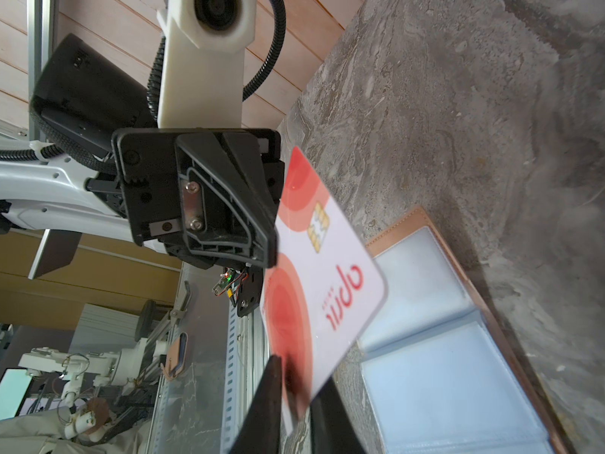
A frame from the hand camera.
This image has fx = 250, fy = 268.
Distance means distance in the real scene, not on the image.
Q: For the log: distance between point <522, 204> and point <429, 254>?
A: 2.4 inches.
Q: So how far away from us is point <482, 397> in this picture?
A: 5.7 inches.
Q: What depth would a depth sensor at the camera report for point <411, 427>?
A: 6.5 inches.
Q: which of point <419, 425> and point <51, 353> does the camera see from farther away
A: Point <51, 353>.
Q: Point <411, 427> and point <426, 235>: distance?
A: 4.7 inches.
Q: Find the depth of point <429, 254>.
A: 7.4 inches.
